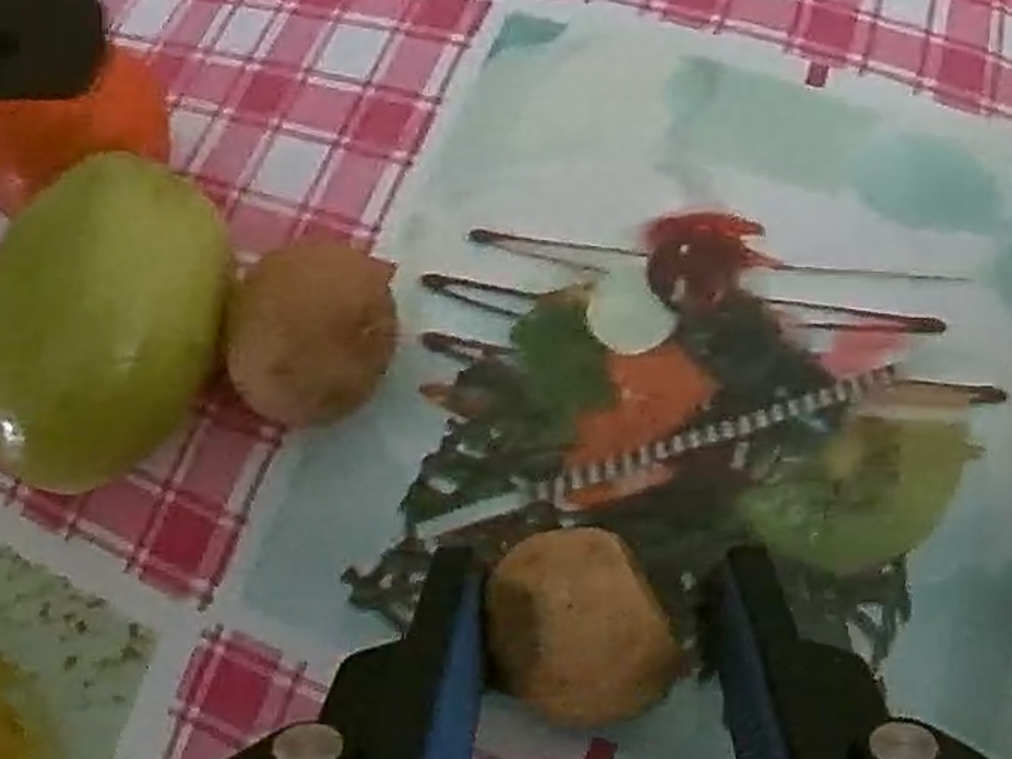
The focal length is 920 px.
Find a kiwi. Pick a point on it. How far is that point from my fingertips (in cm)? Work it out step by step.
Where the fingertips would meet: at (598, 592), depth ≈ 12.9 cm
Kiwi: at (583, 629), depth ≈ 10.6 cm
Forward = object depth − fingertip depth = 10.6 − 12.9 = -2.3 cm
Right of the fingertips ≈ -0.2 cm
Down from the fingertips ≈ -0.2 cm
Distance = √(forward² + right² + down²) = √((-2.3)² + (-0.2)² + (-0.2)²) = 2.3 cm
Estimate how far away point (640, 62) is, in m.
0.17
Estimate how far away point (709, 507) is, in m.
0.14
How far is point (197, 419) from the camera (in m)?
0.14
